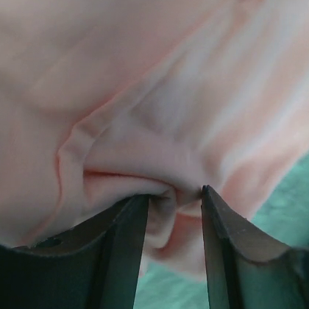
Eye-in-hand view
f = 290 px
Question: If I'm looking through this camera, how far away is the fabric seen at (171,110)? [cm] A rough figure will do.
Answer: 13 centimetres or so.

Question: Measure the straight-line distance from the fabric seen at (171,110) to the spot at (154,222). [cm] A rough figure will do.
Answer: Roughly 6 centimetres.

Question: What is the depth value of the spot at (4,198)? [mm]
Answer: 106 millimetres, roughly.

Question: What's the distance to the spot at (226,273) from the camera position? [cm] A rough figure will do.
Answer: 6 centimetres from the camera.

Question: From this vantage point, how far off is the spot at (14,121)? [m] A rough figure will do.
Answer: It's roughly 0.10 metres from the lens.

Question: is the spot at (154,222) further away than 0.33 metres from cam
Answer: No.

